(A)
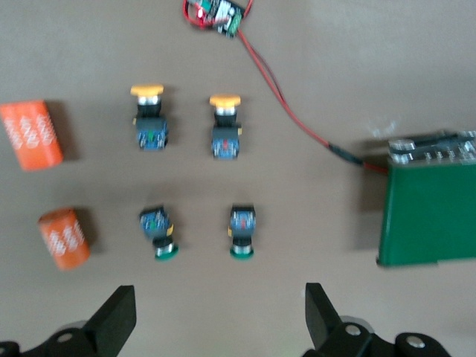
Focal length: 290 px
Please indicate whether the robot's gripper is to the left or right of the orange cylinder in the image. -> Right.
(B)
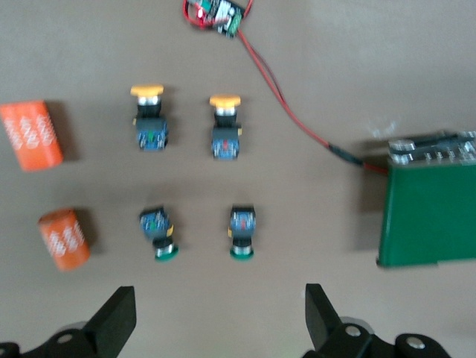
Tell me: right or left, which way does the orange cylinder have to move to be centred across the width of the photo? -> Right.
